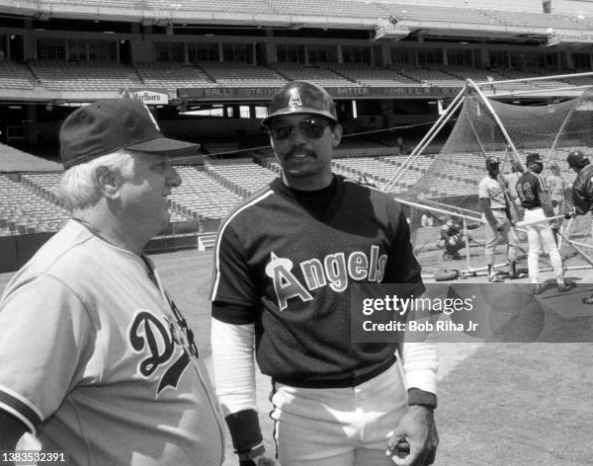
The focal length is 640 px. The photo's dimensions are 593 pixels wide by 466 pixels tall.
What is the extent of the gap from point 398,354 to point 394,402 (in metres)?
0.23

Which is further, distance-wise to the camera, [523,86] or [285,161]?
[523,86]

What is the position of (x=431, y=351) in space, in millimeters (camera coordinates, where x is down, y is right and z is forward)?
(463, 524, 2482)

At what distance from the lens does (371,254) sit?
241cm

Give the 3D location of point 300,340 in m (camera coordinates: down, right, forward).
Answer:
(0.39, 0.02, 2.34)

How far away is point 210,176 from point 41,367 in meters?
26.4

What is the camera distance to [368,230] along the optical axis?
96.2 inches

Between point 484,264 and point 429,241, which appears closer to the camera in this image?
point 484,264

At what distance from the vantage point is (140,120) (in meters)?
1.90

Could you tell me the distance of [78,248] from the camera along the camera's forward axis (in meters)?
1.64

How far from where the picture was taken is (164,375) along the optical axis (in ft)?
5.64

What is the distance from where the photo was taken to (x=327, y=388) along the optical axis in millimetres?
2314

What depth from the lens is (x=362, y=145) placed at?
35535 millimetres

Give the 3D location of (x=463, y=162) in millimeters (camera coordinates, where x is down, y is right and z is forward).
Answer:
(-1323, 3119, 11962)

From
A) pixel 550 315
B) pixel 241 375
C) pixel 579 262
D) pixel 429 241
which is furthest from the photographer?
pixel 429 241

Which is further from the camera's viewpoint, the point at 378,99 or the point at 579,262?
the point at 378,99

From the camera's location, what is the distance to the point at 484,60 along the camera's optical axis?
4167 centimetres

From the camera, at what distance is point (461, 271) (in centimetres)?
1074

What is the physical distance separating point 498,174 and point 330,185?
8.84 metres

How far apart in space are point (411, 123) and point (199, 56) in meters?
13.3

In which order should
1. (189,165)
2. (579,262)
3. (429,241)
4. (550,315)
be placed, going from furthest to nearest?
(189,165), (429,241), (579,262), (550,315)

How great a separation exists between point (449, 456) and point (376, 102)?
121 feet

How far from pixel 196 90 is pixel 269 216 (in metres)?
28.3
